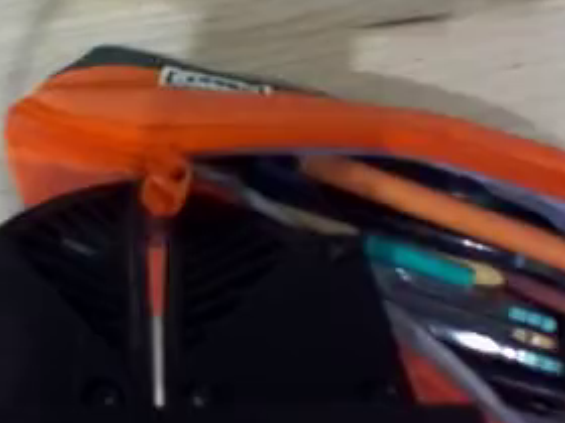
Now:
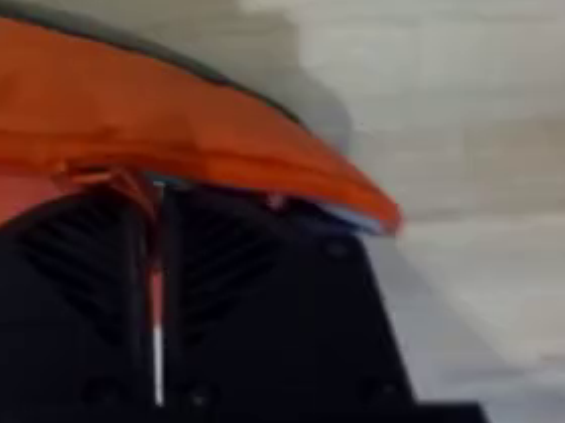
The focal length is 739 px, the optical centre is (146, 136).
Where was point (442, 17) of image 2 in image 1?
out of view
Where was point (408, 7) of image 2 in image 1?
out of view
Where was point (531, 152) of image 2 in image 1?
out of view
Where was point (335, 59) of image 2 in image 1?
out of view
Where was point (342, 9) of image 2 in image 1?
out of view
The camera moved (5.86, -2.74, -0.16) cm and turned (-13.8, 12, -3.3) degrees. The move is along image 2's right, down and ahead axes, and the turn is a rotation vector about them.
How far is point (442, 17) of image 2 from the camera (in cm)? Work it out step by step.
In image 1: out of view, so can't triangulate
Depth ≈ 29.5 cm
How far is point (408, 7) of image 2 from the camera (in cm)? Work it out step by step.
In image 1: out of view, so can't triangulate
Depth ≈ 29.3 cm
